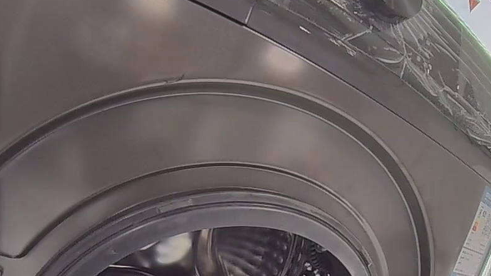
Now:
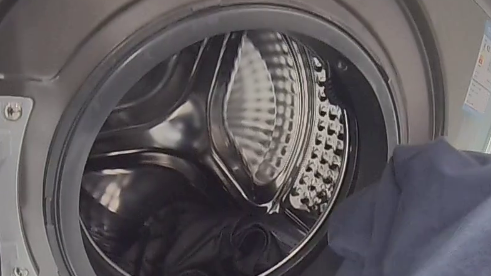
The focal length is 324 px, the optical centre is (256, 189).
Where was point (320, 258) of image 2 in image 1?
out of view
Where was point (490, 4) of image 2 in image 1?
[490, 169]
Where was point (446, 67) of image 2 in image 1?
[435, 241]
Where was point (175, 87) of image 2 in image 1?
hidden
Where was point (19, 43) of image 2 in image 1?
out of view
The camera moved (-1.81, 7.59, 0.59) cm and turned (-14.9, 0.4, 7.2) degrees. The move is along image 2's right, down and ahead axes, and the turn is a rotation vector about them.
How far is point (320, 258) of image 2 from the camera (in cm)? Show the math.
Match in image 1: out of view, so can't triangulate
Depth by eye ≈ 38.4 cm
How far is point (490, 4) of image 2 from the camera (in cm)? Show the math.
Match in image 1: (490, 169)
Lens distortion: too large to triangulate
Depth by eye ≈ 28.1 cm
